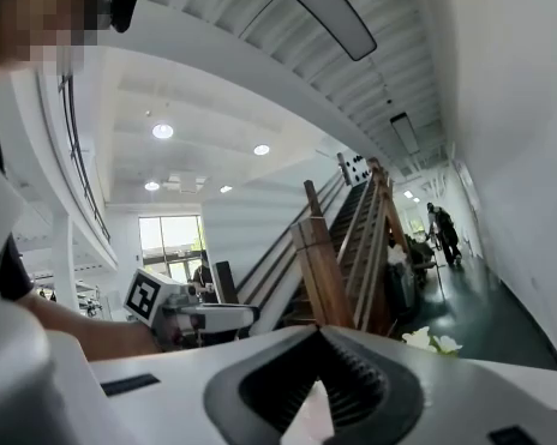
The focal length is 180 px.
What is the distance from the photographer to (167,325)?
22.9 cm

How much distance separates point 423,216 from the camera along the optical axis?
4047 millimetres

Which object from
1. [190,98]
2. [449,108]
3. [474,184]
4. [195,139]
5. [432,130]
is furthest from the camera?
[195,139]

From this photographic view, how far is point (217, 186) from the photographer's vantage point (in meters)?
7.019

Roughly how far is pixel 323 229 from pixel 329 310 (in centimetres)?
44.9

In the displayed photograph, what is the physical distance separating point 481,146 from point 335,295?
1861mm

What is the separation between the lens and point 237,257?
7.600 ft

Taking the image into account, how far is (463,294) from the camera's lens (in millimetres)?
1481

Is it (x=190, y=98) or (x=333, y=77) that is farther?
(x=190, y=98)

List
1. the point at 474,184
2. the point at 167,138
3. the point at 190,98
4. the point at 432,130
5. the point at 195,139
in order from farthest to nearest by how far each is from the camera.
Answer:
the point at 195,139 → the point at 167,138 → the point at 190,98 → the point at 432,130 → the point at 474,184

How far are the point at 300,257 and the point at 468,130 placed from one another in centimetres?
207.4

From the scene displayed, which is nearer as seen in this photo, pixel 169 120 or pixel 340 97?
pixel 340 97

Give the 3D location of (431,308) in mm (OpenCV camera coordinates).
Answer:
(1910, 1118, 1612)

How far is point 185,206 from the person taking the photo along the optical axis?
25.396ft

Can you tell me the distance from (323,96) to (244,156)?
561.0cm

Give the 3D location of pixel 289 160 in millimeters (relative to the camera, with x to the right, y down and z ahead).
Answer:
(355, -2234, 6343)

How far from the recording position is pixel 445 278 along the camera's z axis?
228.4 cm

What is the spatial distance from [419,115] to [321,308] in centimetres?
296.9

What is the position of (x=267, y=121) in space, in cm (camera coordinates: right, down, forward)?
(-48.0, -331.4, 569.3)

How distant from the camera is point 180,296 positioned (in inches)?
10.52

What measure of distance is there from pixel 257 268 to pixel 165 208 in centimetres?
671.7

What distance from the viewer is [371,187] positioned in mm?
2235

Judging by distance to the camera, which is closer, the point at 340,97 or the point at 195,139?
the point at 340,97
